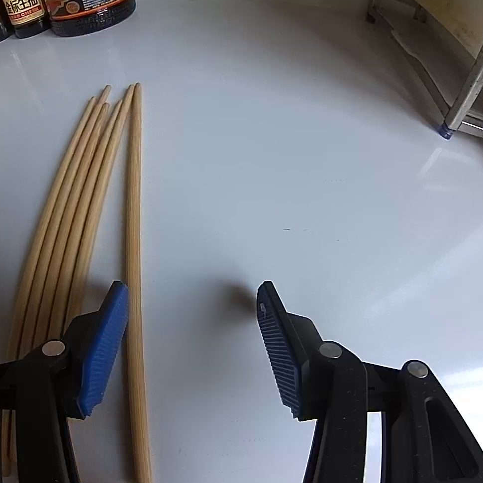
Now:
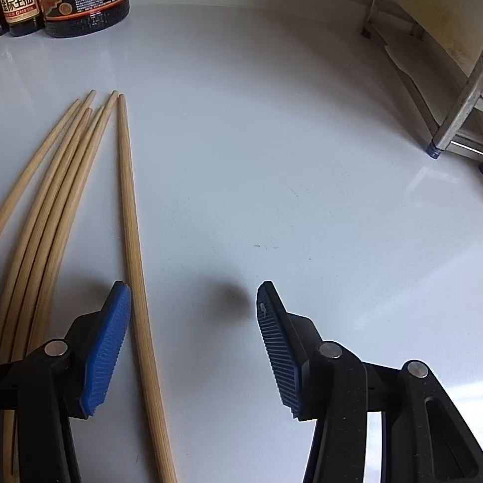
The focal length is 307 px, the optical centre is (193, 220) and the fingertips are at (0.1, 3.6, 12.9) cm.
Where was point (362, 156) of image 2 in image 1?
[377, 140]
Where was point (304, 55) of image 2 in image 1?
[312, 43]
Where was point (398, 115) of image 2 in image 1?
[409, 98]
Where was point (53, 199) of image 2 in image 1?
[67, 197]
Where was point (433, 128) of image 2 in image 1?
[444, 109]
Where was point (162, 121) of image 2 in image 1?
[178, 112]
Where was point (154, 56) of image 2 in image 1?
[165, 50]
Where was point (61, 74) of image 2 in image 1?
[71, 72]
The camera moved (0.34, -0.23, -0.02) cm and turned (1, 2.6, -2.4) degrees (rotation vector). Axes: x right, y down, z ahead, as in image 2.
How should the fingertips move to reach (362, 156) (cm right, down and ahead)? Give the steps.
In image 1: (377, 140)
Lens distortion: too large to triangulate
Estimated depth ≈ 17.5 cm
Right of the camera ≈ 11.0 cm
Down from the camera ≈ -4.2 cm
Offset = (right, down, depth) - fingertips = (11.0, -4.2, 17.5) - (0.1, 3.6, 12.9) = (10.9, -7.8, 4.6) cm
Between the fingers? no
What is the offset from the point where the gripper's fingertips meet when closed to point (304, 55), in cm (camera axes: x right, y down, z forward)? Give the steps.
In image 1: (312, 43)
Lens distortion: too large to triangulate
Estimated depth ≈ 23.9 cm
Right of the camera ≈ 10.2 cm
Down from the camera ≈ -15.1 cm
Offset = (right, down, depth) - fingertips = (10.2, -15.1, 23.9) - (0.1, 3.6, 12.9) = (10.1, -18.7, 11.0) cm
Between the fingers? no
